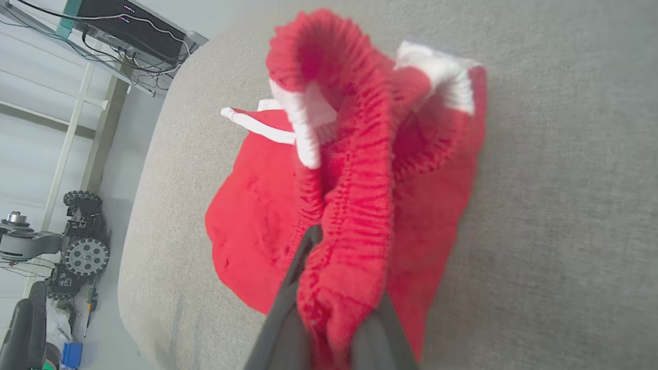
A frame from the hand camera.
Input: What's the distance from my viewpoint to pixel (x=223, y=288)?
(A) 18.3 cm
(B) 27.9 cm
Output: B
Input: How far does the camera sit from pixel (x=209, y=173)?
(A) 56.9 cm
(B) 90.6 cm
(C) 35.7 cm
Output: C
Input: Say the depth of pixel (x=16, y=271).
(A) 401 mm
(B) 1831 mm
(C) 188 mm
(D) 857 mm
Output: B
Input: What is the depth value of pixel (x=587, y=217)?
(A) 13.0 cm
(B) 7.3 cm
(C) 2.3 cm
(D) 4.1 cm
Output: A
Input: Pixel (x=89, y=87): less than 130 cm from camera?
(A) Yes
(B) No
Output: B
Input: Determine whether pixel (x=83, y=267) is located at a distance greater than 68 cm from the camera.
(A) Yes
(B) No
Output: A
